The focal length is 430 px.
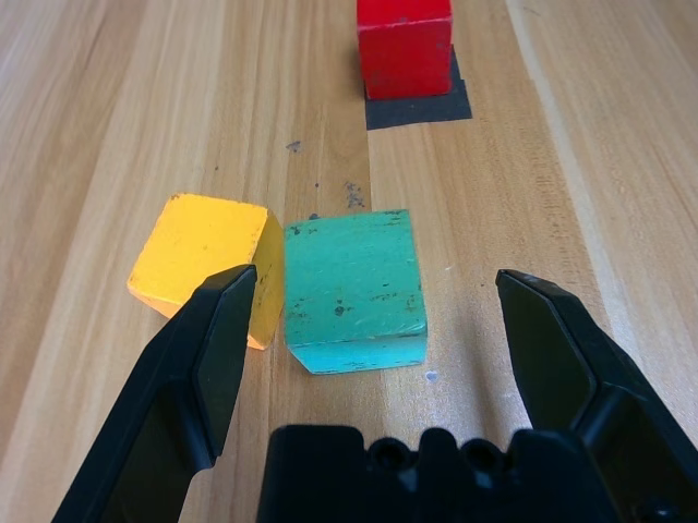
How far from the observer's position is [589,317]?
92mm

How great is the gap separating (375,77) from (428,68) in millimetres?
25

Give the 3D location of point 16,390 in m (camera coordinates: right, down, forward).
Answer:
(-0.134, 0.052, 0.173)

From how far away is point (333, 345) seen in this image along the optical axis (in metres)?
0.126

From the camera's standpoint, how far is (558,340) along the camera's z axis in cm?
9.1

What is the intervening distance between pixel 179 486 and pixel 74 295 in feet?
0.481

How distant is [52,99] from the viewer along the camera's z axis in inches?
10.10

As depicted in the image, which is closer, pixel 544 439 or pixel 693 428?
pixel 544 439

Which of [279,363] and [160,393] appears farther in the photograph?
[279,363]

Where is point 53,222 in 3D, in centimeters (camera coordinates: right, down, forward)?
(-14.6, -2.0, 21.2)

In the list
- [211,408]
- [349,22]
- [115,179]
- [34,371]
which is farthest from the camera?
[349,22]

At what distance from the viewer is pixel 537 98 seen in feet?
0.676

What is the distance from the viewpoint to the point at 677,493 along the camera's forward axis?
2.50 inches

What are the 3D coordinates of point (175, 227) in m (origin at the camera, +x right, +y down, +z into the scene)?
(-0.059, -0.012, 0.147)

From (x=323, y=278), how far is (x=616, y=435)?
0.082 m

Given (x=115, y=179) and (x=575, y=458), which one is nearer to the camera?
(x=575, y=458)

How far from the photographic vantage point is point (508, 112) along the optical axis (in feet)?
0.672

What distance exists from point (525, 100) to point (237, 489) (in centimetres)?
20.8

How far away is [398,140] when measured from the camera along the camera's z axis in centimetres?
20.7

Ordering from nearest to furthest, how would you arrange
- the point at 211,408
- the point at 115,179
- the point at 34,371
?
the point at 211,408
the point at 34,371
the point at 115,179

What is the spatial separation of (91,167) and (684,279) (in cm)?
27.3

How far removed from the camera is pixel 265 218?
14.5 cm

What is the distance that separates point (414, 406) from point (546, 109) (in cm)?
15.1
